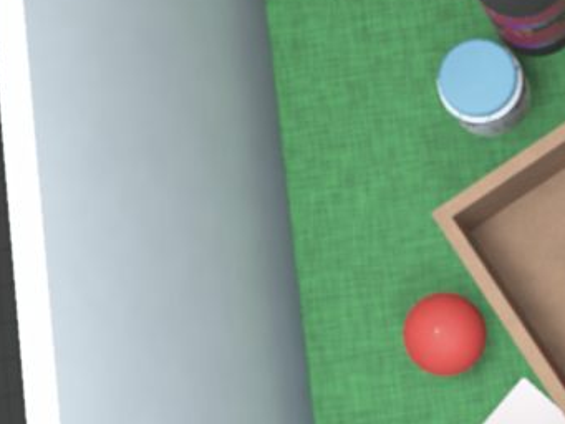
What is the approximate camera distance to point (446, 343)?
56.61 inches

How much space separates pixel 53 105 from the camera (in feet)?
3.578

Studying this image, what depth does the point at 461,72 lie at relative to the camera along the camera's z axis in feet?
4.696

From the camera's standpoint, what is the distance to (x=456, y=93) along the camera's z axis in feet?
4.692

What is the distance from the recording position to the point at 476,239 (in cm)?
150.9

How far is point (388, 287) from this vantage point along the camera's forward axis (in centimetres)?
152.8
